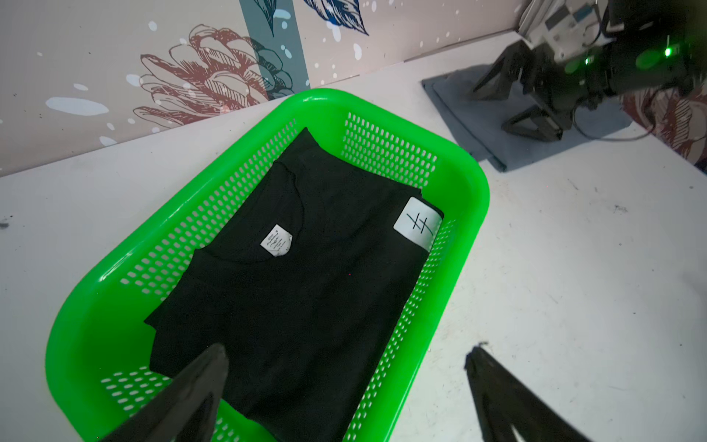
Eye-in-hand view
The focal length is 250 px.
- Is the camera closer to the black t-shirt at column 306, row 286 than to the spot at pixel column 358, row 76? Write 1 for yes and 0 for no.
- 1
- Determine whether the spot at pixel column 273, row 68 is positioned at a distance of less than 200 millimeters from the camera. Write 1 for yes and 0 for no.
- 0
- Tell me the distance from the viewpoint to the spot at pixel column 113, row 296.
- 21.6 centimeters
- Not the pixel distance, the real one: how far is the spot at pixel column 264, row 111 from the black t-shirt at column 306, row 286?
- 31.9 centimeters
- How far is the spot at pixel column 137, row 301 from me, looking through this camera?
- 23.4 centimeters
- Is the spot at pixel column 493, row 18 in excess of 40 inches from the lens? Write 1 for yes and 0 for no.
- 0
